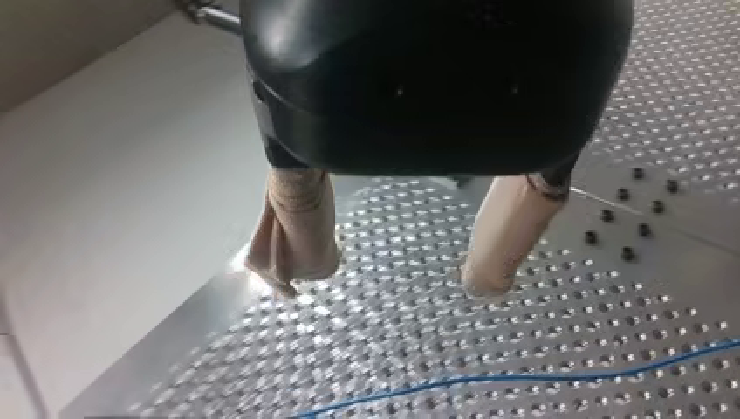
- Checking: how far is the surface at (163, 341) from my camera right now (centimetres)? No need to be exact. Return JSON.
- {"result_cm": 45}
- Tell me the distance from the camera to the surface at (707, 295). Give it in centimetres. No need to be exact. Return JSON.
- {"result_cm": 39}
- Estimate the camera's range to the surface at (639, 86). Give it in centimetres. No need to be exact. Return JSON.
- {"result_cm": 56}
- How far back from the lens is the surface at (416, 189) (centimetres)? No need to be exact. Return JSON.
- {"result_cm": 52}
